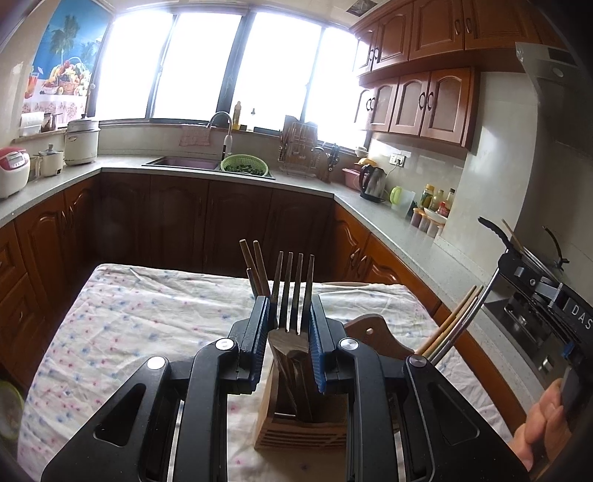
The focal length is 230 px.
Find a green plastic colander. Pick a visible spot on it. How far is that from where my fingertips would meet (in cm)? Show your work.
Where the fingertips would meet: at (284, 303), depth ≈ 13.1 cm
Green plastic colander: at (245, 165), depth ≈ 145.8 cm
Ahead = object depth − fingertip depth = 145.8 − 13.1 = 132.7 cm
Right of the fingertips ≈ -26.9 cm
Down from the fingertips ≈ -55.6 cm
Total distance = √(ahead² + right² + down²) = √(132.7² + (-26.9)² + (-55.6)²) = 146.4 cm
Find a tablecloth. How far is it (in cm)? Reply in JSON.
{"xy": [148, 326], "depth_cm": 30.6}
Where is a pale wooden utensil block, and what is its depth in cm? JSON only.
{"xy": [300, 430], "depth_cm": 14.1}
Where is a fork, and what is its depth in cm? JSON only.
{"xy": [289, 342], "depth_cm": 12.3}
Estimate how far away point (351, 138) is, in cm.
188.4
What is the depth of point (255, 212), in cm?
129.3
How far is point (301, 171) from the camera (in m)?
1.61
